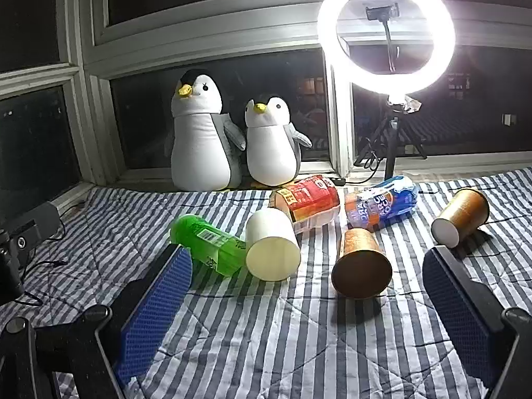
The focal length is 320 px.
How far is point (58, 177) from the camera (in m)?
0.74
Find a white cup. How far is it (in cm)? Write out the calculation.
Location: (273, 255)
Edges: (245, 244), (298, 244)
Apparent size = 298 - 245 = 53 px
Actual size ~ 7.0 cm
Depth = focal length * actual size / apparent size = 320 * 7.0 / 53 = 42.3 cm
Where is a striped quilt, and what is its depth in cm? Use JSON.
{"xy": [285, 377], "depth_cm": 27.0}
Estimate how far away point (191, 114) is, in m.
0.70
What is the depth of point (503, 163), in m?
0.76
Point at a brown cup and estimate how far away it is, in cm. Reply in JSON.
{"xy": [466, 211], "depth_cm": 44.1}
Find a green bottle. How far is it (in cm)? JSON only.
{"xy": [216, 248], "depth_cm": 42.1}
